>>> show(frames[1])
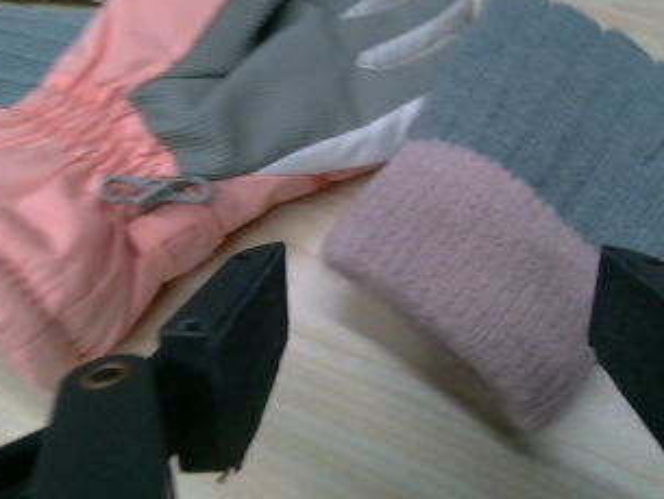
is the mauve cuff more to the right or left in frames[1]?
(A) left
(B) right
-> B
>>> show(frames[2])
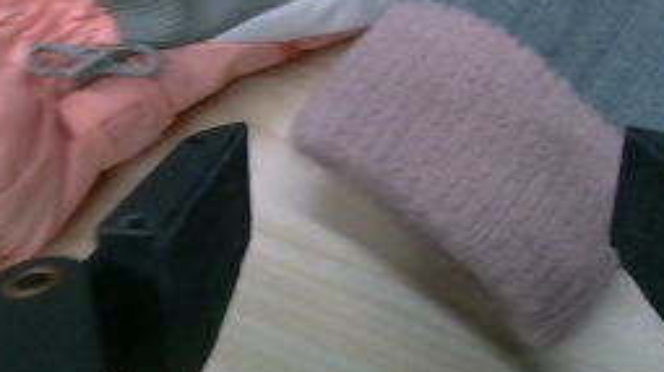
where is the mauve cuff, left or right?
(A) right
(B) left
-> A
